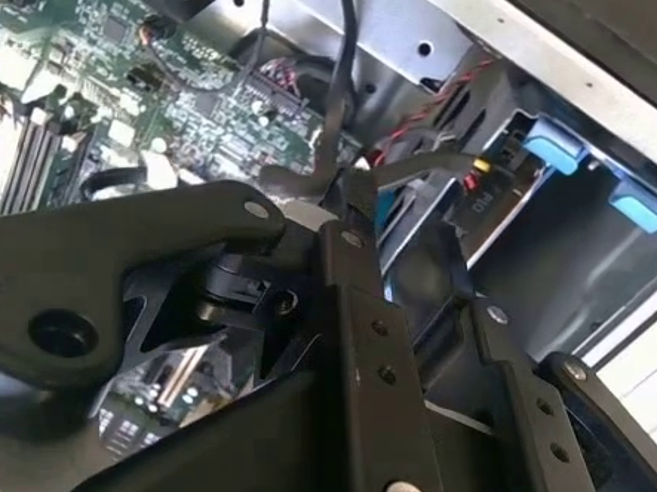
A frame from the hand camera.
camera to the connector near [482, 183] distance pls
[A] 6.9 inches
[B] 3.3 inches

A

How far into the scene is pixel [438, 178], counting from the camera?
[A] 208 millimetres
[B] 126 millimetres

A

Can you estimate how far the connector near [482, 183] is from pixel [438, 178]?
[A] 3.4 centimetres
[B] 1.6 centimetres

A

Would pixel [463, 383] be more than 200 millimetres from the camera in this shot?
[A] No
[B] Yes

A

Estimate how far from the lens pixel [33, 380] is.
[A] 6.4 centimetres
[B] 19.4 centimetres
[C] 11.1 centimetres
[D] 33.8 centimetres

A

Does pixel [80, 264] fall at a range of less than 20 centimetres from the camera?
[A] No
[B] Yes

B

